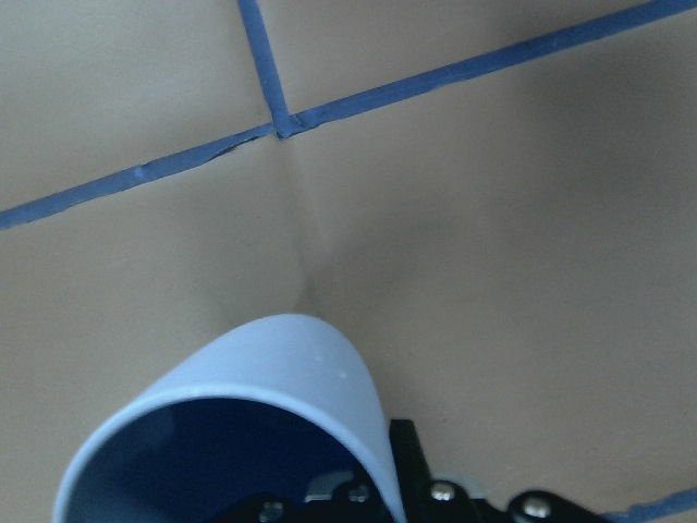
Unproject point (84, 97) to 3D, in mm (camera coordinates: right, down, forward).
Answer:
(-139, -85, 260)

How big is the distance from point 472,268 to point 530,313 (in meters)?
0.037

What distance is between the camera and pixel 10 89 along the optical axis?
0.859ft

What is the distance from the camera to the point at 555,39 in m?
0.249

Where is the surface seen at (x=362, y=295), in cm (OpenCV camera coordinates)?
(0.4, 1.8, 25.5)

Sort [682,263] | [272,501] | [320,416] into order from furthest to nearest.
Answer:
[682,263]
[320,416]
[272,501]

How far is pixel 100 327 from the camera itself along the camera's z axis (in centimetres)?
26.2

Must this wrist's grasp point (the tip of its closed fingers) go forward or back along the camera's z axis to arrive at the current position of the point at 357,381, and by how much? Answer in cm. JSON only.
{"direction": "forward", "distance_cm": 3.9}

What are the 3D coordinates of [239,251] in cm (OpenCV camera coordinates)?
(-5.8, -0.5, 25.8)

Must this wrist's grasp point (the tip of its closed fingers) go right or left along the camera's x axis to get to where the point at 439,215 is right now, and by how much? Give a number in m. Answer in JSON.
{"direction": "right", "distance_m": 0.031}

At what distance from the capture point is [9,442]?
10.42 inches

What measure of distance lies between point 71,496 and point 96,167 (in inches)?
7.11

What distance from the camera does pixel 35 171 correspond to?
262 mm

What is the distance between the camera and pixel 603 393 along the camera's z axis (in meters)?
0.250

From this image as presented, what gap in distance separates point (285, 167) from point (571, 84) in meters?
0.148

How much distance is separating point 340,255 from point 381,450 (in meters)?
0.132

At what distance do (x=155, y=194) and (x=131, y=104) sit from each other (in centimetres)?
4.8

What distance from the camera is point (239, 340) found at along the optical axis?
0.195 metres

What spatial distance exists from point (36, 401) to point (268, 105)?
197 millimetres

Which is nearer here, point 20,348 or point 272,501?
point 272,501

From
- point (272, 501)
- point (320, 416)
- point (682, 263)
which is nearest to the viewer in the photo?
point (272, 501)

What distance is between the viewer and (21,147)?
0.860ft

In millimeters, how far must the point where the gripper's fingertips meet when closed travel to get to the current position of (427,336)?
98

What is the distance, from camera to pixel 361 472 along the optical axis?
0.410 feet

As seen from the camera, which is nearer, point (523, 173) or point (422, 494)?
point (422, 494)

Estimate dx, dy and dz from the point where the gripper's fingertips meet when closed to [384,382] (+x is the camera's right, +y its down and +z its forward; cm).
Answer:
(0.4, 0.3, 9.3)
